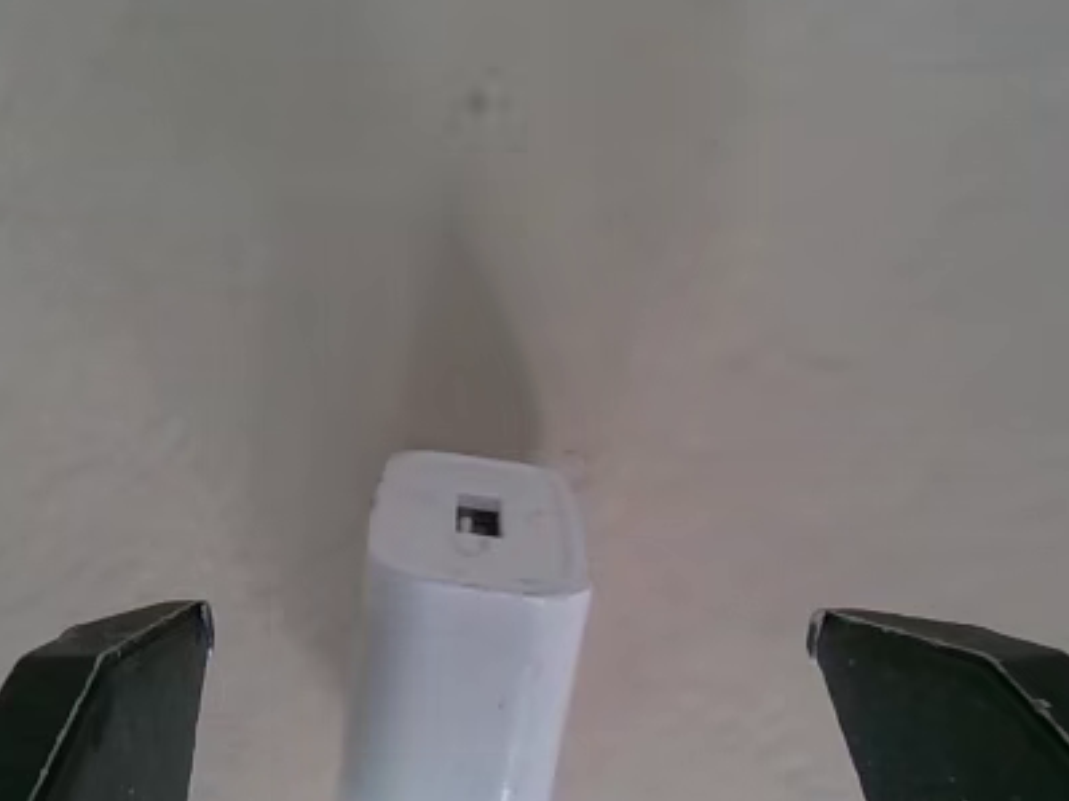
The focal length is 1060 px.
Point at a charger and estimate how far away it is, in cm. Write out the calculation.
Pixel: (462, 700)
Endpoints: (353, 701), (563, 726)
Size in the image = sqrt((563 - 353)^2 + (726 - 701)^2) = 211 px
Real size ≈ 2.3 cm
Distance from the camera = focal length * real size / size in the image = 1060 * 2.3 / 211 = 11.6 cm
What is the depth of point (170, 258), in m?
0.13
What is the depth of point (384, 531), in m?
0.11
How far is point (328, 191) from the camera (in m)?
0.13
